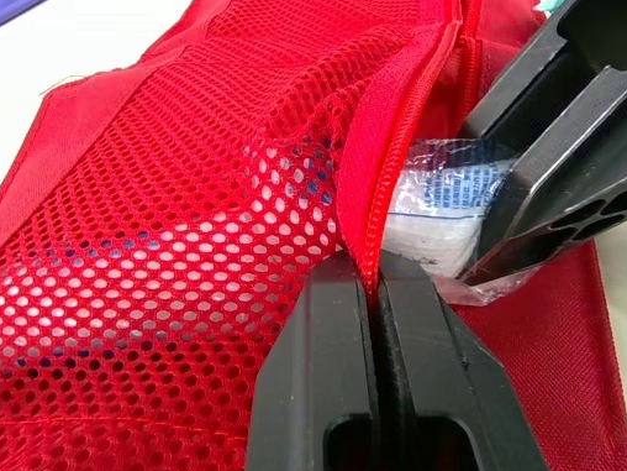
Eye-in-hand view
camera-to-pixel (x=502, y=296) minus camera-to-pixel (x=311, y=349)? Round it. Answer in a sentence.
Depth difference is 2 inches.
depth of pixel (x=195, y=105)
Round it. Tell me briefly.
6 inches or so.
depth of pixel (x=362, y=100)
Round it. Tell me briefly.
Roughly 4 inches.
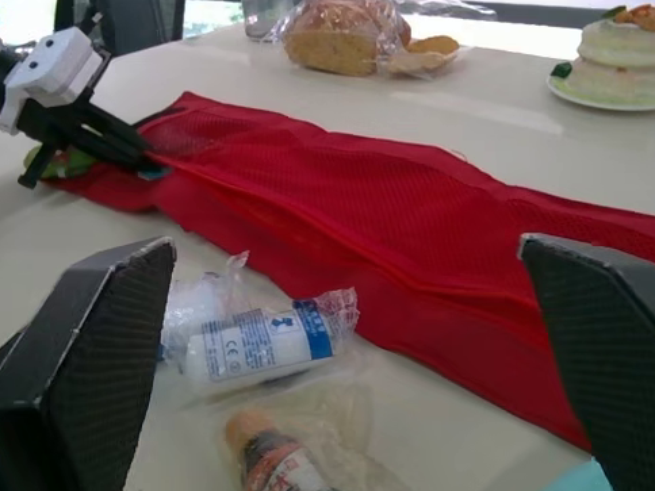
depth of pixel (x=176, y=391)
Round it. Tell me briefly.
10 inches or so.
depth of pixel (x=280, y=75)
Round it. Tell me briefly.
Roughly 25 inches.
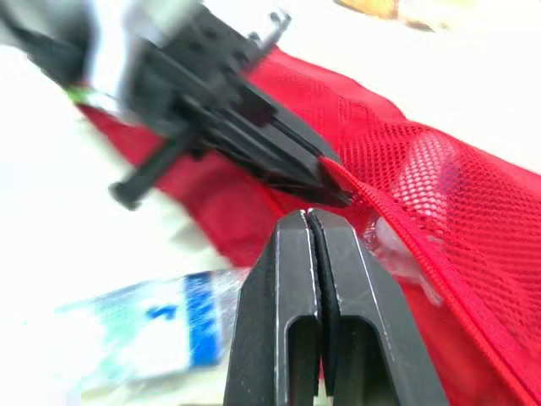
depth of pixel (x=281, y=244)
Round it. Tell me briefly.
3 inches or so.
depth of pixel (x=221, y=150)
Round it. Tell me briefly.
Roughly 7 inches.
